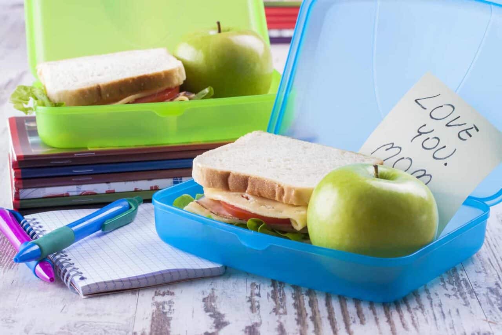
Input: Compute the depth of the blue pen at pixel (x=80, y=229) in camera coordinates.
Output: 0.749 m.
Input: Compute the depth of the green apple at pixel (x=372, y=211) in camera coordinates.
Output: 0.657 m.
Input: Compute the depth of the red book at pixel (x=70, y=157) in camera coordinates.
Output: 0.831 m.
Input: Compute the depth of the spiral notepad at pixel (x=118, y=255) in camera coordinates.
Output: 0.734 m.
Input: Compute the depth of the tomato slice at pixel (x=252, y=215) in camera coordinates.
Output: 0.725 m.
